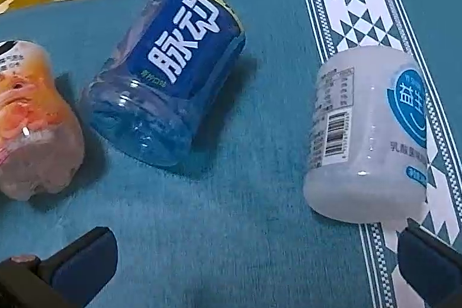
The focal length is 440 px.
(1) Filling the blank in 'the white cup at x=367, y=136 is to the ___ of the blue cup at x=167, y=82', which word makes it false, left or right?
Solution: left
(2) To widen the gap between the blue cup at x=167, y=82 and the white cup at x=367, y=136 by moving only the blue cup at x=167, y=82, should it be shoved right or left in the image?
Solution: left
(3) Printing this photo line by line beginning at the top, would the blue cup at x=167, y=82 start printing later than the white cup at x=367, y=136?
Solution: no
